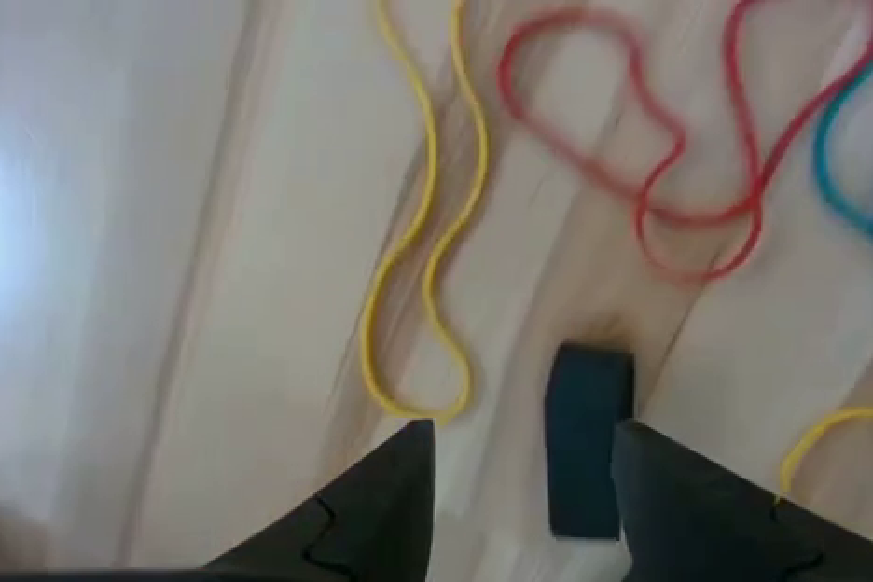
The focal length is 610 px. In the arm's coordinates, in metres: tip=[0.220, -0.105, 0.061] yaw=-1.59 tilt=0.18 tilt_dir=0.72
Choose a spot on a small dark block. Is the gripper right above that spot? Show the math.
Small dark block: pixel (588, 439)
Where the gripper would land: (536, 361)
Offset right in the image ≈ 0.014 m
Offset up in the image ≈ -0.019 m
Image right, in the arm's axes = (cos(yaw), sin(yaw)) = (cos(-1.59), sin(-1.59)) = (-0.019, -1.000)
Image up, in the arm's axes = (-sin(yaw), cos(yaw)) = (1.000, -0.019)
Move = offset right × image right + offset up × image up = 0.014 × (-0.019, -1.000) + (-0.019) × (1.000, -0.019) = (-0.019, -0.014) m
New position = tip + move = (0.220, -0.105) + (-0.019, -0.014) = (0.201, -0.119) m
Length of the move = √((-0.019)² + (-0.014)²) = 0.024 m
Lined up (within 0.02 m)? 0.024 ≥ 0.02, so no
